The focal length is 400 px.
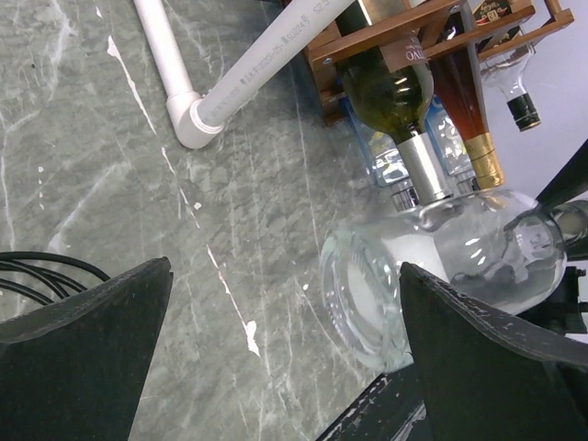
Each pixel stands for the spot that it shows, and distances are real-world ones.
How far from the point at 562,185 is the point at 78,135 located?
37.9 centimetres

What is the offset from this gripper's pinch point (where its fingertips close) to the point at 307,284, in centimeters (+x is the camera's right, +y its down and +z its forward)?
(1.8, 5.0, 27.8)

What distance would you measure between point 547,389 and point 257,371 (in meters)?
0.335

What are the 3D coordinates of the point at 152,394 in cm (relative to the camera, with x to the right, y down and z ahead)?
(-11.0, 13.6, 30.9)

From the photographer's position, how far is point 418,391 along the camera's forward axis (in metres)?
0.483

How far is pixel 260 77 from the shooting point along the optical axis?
286 mm

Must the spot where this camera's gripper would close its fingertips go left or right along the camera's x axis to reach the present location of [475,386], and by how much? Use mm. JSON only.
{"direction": "right", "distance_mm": 43}

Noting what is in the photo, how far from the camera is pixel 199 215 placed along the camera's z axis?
374mm

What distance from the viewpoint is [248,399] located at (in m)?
0.355

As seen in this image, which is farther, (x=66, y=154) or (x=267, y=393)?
(x=267, y=393)

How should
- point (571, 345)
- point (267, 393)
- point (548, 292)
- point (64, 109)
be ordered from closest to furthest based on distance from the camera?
point (571, 345) → point (548, 292) → point (64, 109) → point (267, 393)

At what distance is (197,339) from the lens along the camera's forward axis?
34.2cm

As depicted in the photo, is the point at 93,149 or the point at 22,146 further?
the point at 93,149

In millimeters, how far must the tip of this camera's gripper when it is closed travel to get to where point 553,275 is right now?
211

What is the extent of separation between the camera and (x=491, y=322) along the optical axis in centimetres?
8.9

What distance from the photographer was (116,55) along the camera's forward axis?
0.367m

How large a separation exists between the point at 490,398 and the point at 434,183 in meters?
0.281

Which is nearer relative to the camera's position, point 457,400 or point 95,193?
point 457,400

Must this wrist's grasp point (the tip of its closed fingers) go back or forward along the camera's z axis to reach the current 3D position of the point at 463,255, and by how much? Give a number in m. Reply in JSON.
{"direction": "forward", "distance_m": 0.093}

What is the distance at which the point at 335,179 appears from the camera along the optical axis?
498 millimetres

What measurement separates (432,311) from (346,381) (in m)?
0.347

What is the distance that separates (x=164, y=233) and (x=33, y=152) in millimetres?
117

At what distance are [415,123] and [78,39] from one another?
304mm

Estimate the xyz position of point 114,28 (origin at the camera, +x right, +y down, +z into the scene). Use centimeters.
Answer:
(-16.8, -18.0, 37.3)

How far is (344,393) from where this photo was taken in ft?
1.372

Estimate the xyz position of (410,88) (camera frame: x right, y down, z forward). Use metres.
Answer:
(0.096, -0.109, 0.326)

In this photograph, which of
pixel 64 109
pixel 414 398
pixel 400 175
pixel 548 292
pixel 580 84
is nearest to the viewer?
pixel 548 292
